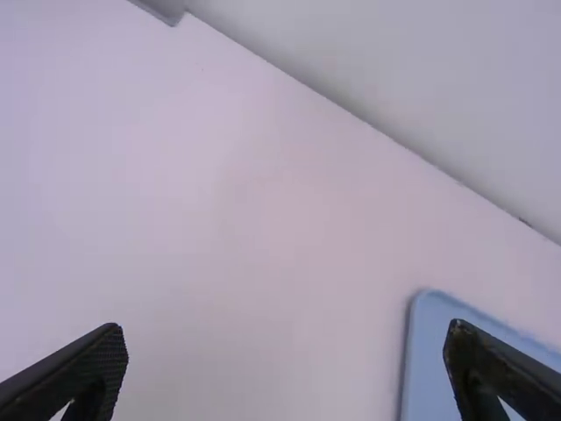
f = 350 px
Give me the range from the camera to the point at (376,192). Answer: About 37.9 cm from the camera.
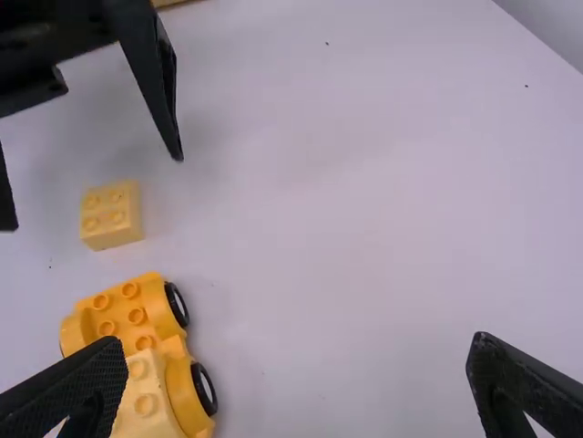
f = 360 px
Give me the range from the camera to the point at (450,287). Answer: About 21.6 cm from the camera.
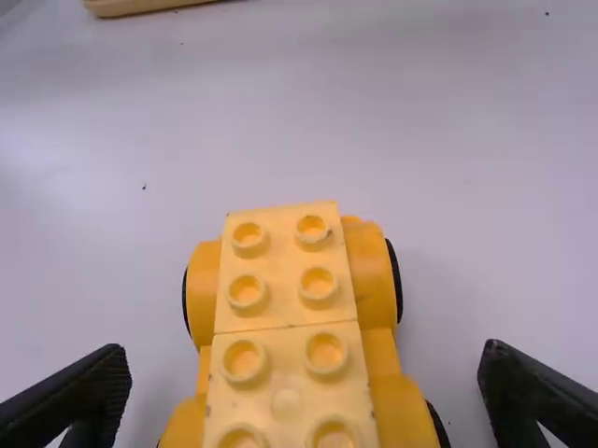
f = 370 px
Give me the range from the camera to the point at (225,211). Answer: About 15.8 cm from the camera.
